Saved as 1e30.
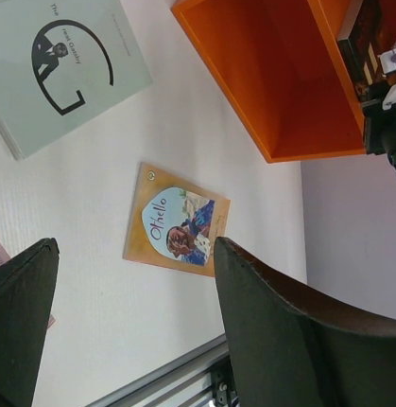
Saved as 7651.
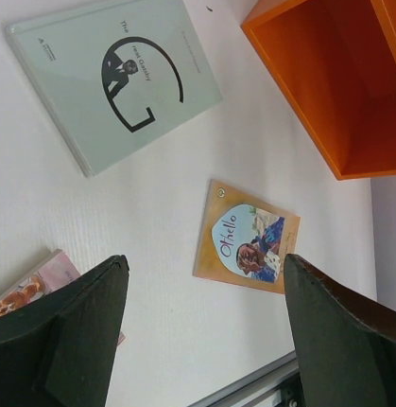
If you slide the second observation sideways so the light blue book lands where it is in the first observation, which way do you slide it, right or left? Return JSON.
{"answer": "left"}
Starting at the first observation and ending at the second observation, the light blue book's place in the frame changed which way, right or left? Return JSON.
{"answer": "right"}
